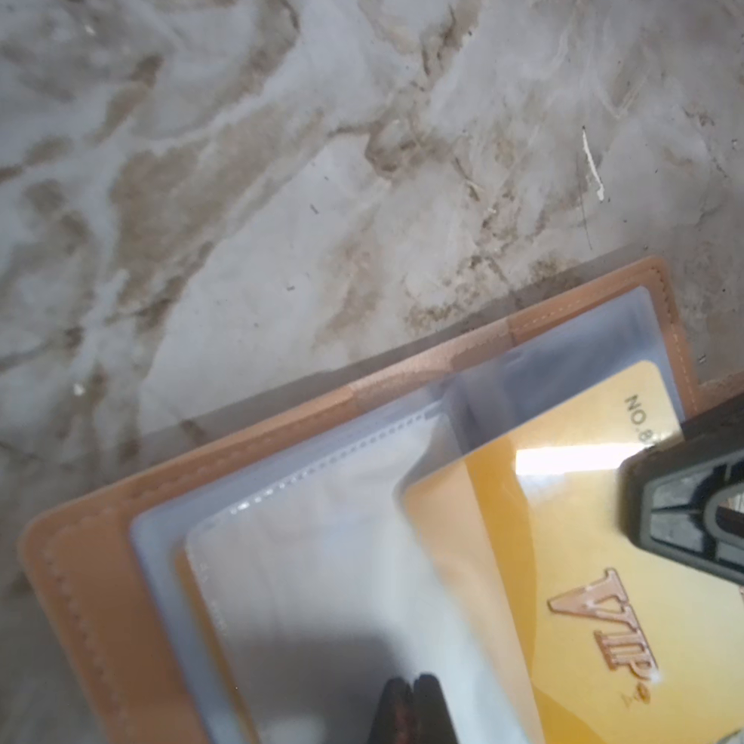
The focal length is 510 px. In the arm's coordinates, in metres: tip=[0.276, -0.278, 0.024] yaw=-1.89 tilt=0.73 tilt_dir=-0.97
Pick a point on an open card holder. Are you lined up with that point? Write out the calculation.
Open card holder: at (88, 596)
Spot straight below the gripper: (370, 685)
Gap right in the image ≈ -0.052 m
Gap up in the image ≈ 0.023 m
Image right, in the arm's axes = (cos(yaw), sin(yaw)) = (cos(-1.89), sin(-1.89)) = (-0.314, -0.949)
Image up, in the arm's axes = (-sin(yaw), cos(yaw)) = (0.949, -0.314)
Move = gap right × image right + gap up × image up = -0.052 × (-0.314, -0.949) + 0.023 × (0.949, -0.314) = (0.038, 0.042) m
Target = tip + move = (0.276, -0.278) + (0.038, 0.042) = (0.314, -0.236) m
Length of the move = √(0.038² + 0.042²) = 0.057 m
Lined up (within 0.02 m)? 0.057 ≥ 0.02, so no
